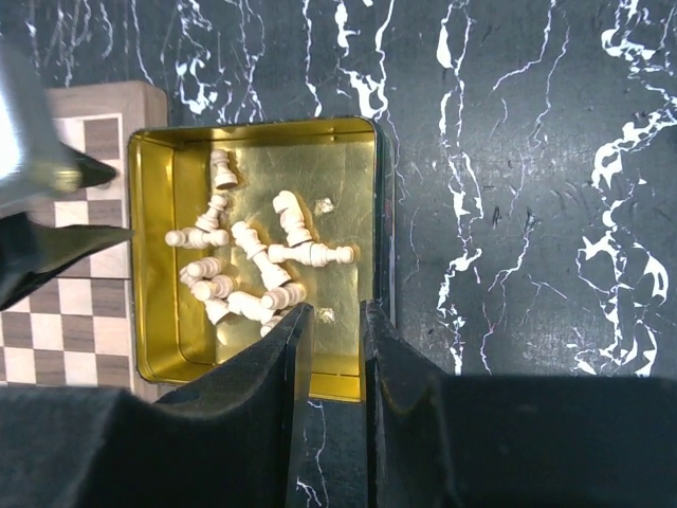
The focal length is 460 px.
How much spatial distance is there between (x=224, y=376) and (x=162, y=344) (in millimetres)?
283

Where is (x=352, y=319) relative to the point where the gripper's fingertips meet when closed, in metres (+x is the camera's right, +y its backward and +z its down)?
(0.012, -0.171, 0.026)

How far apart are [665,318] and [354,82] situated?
24.9cm

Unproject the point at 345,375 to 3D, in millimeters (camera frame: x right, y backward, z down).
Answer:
(5, -325, 86)

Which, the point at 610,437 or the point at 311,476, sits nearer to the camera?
the point at 610,437

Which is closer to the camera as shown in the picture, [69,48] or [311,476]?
[311,476]

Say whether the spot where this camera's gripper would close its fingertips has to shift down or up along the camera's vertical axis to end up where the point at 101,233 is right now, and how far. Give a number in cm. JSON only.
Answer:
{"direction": "up", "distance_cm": 2.9}

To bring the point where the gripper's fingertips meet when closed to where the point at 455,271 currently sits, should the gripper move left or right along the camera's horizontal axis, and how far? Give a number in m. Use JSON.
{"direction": "right", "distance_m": 0.080}

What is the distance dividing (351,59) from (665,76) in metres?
0.193

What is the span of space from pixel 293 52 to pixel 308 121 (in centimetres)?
8.4

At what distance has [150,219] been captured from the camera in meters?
0.331

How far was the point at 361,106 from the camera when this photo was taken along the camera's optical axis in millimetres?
314

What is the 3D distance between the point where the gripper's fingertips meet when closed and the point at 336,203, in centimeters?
17.8

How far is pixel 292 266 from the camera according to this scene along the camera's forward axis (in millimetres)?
330

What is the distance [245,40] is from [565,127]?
0.747ft

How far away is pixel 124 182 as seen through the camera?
34.1cm

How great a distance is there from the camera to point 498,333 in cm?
29.8

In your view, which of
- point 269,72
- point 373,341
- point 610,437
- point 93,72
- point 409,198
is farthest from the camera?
point 93,72

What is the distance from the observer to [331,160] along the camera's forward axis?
12.51 inches

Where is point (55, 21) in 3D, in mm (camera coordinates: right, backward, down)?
(-229, -380, -188)

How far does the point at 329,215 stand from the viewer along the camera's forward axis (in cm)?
32.1

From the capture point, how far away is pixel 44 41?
384 millimetres

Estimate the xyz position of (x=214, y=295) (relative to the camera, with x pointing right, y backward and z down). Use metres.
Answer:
(-0.087, -0.325, 0.029)

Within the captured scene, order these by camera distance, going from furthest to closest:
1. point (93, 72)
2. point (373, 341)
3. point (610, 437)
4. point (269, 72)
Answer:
point (93, 72) → point (269, 72) → point (373, 341) → point (610, 437)

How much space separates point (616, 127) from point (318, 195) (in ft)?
0.631

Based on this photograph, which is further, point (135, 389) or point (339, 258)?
point (135, 389)

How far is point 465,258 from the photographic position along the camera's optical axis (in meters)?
0.301
